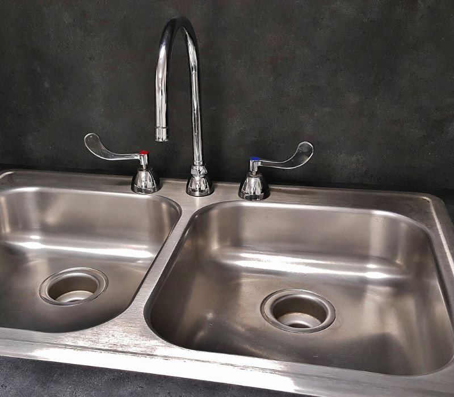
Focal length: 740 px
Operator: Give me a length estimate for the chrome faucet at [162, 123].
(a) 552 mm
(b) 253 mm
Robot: (b) 253 mm
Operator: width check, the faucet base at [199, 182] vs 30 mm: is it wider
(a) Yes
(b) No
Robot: (a) Yes
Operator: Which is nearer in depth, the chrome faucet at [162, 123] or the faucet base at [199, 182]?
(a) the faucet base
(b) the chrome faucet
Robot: (b) the chrome faucet
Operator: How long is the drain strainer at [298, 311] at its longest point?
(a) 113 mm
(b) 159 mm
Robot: (a) 113 mm
